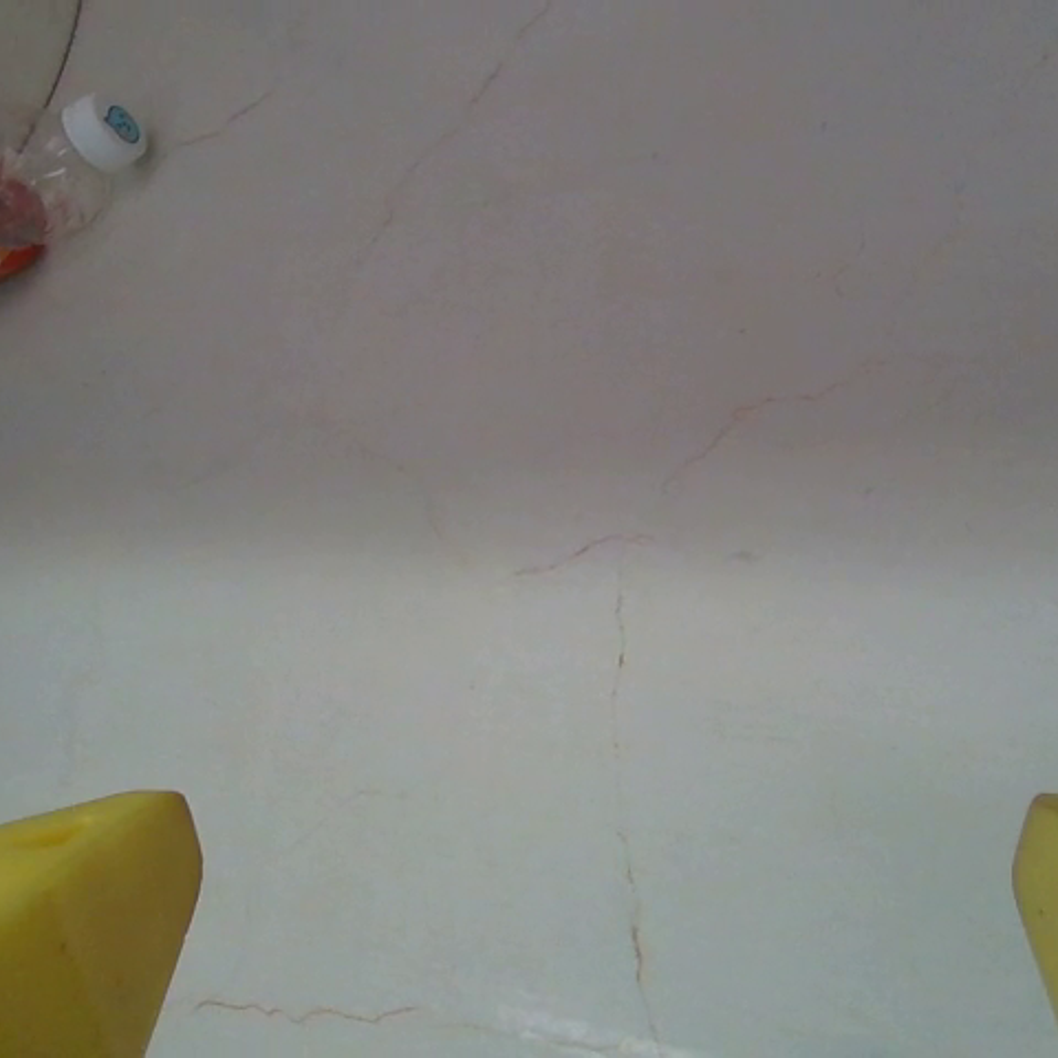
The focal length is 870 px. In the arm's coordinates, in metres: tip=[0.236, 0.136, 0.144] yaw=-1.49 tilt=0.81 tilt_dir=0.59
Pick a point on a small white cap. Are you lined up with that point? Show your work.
Small white cap: at (102, 131)
Going straight down, the gripper lands at: (855, 775)
Gap right in the image ≈ -0.302 m
Gap up in the image ≈ 0.262 m
Image right, in the arm's axes = (cos(yaw), sin(yaw)) = (cos(-1.49), sin(-1.49)) = (0.081, -0.997)
Image up, in the arm's axes = (-sin(yaw), cos(yaw)) = (0.997, 0.081)
Move = gap right × image right + gap up × image up = -0.302 × (0.081, -0.997) + 0.262 × (0.997, 0.081) = (0.237, 0.322) m
Goal = tip + move = (0.236, 0.136) + (0.237, 0.322) = (0.473, 0.458) m
Distance to move = √(0.237² + 0.322²) = 0.400 m
Lined up (within 0.02 m)? 0.400 ≥ 0.02, so no
